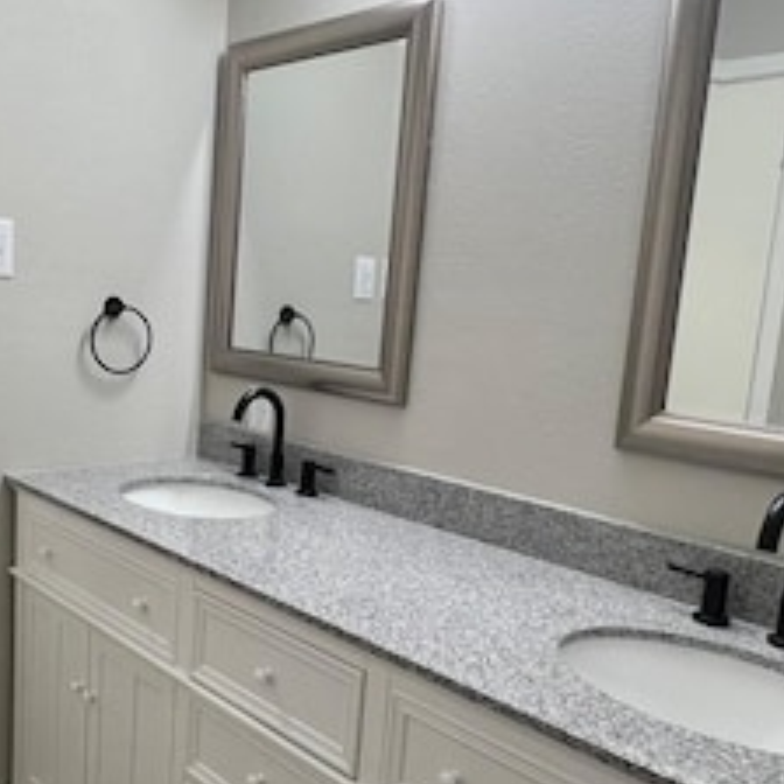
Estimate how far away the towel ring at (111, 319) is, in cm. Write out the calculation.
Edge pixels: (119, 295), (119, 379)
True size ≈ 18.7 cm
Size in pixels = 379 - 295 = 84 px
Focal length ≈ 920 px
Distance = focal length * true size / size in pixels = 920 * 18.7 / 84 = 204.8 cm
